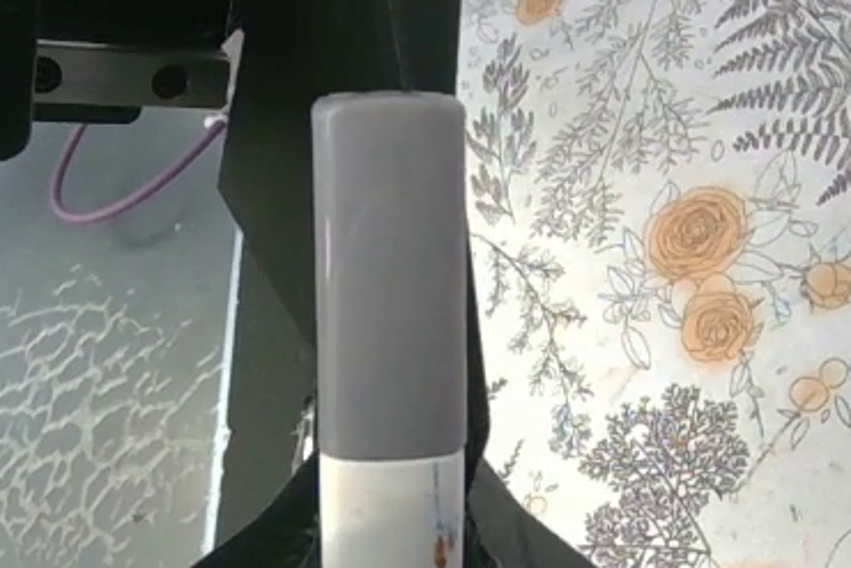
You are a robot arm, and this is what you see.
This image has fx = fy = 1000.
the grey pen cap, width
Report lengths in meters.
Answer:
0.013 m
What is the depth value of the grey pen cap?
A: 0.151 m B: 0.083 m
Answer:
B
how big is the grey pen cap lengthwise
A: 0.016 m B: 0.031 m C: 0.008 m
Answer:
B
